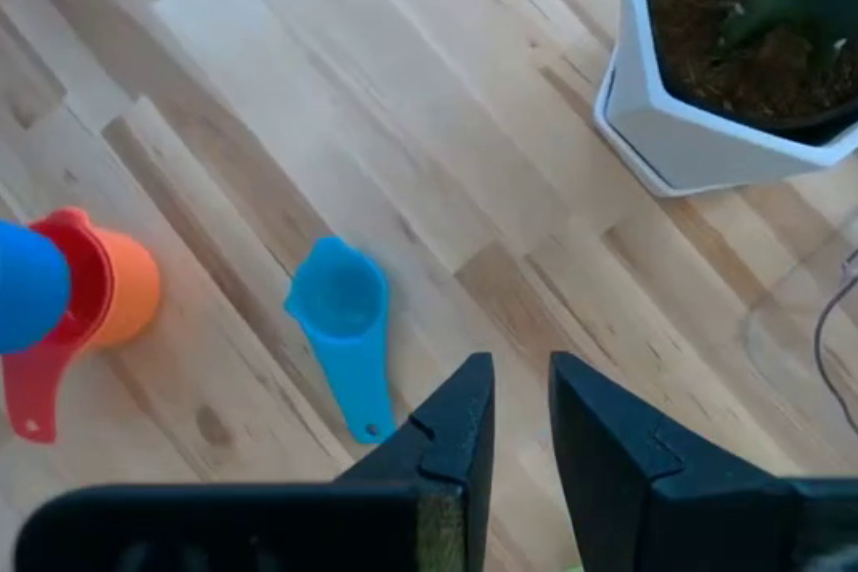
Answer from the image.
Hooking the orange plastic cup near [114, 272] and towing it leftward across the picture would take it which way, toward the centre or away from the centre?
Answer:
away from the centre
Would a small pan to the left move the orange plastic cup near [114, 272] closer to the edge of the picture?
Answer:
no
